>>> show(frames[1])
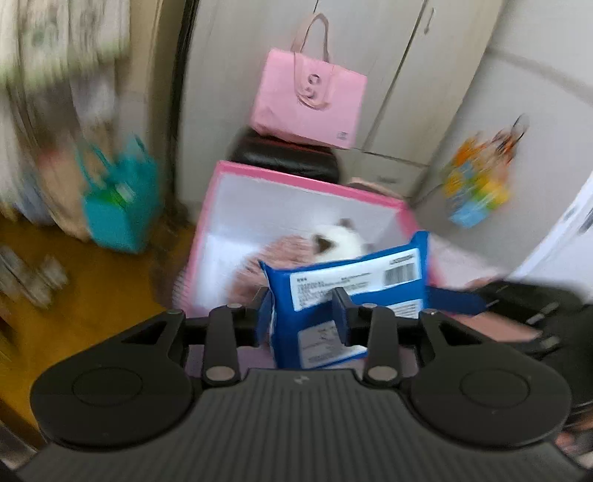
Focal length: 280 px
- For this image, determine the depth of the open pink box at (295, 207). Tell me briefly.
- 0.29 m or so.
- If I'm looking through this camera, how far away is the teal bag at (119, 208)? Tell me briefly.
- 0.67 m from the camera.
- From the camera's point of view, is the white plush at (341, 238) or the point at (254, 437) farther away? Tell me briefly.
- The white plush at (341, 238).
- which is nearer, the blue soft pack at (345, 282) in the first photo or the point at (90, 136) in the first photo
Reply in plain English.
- Closer: the blue soft pack at (345, 282) in the first photo
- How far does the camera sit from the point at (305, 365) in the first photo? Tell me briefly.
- The depth is 0.14 m.
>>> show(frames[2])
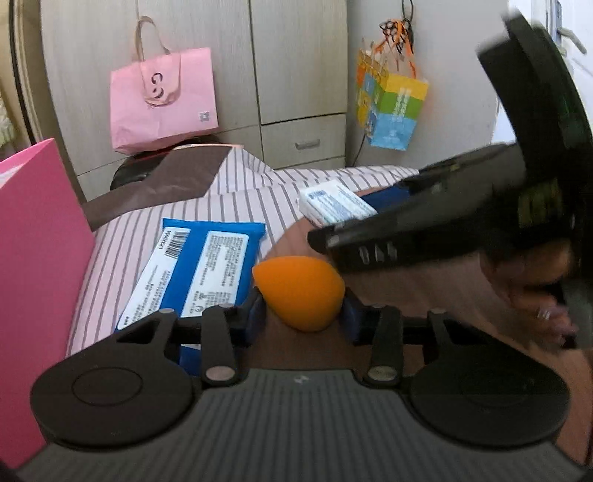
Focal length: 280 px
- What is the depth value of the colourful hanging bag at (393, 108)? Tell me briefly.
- It's roughly 0.57 m from the lens.
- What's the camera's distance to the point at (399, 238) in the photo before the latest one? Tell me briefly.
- That's 0.29 m.
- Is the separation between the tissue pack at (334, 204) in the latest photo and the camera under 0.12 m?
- No.
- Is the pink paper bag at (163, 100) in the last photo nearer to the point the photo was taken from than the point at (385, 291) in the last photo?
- No.
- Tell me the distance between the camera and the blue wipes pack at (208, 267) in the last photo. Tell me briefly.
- It's about 0.17 m away.
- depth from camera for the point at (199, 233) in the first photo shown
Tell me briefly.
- Maybe 0.18 m.
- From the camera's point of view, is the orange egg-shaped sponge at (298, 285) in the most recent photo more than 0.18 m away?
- No.
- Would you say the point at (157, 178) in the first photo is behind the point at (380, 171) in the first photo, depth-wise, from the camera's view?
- No.
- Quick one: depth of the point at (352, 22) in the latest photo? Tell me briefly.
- About 0.79 m from the camera.
